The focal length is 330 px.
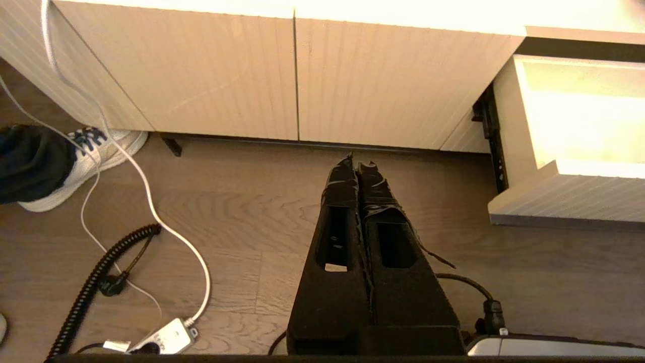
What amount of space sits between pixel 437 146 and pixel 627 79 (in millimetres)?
309

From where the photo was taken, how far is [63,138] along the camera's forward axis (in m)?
0.685

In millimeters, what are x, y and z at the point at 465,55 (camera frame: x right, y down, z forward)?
(199, -181, 456)

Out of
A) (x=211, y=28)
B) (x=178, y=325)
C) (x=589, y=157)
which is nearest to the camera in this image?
(x=211, y=28)

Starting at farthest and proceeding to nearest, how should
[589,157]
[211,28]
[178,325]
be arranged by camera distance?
[178,325]
[589,157]
[211,28]

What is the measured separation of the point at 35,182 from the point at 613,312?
123.7 cm

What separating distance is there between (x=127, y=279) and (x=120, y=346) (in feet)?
0.437

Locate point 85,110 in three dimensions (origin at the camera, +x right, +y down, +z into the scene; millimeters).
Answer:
(-457, -147, 635)

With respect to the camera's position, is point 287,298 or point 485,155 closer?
point 287,298

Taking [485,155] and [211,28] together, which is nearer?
[211,28]

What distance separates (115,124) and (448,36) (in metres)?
0.637

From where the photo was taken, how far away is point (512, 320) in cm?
70.2

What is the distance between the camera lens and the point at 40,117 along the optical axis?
85.7 cm

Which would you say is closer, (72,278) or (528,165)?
(528,165)

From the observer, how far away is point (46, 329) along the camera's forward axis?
0.673m

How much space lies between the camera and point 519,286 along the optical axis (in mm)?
729

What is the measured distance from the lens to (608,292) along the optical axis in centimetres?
73.0

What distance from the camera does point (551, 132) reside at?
1.701 ft

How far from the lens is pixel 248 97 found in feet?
1.864

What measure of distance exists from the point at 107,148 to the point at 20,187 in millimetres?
168

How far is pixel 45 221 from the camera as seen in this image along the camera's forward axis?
0.757 m

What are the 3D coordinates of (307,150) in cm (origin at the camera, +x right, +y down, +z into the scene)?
(-3.7, -9.0, 84.9)

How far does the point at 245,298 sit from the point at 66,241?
0.429 metres
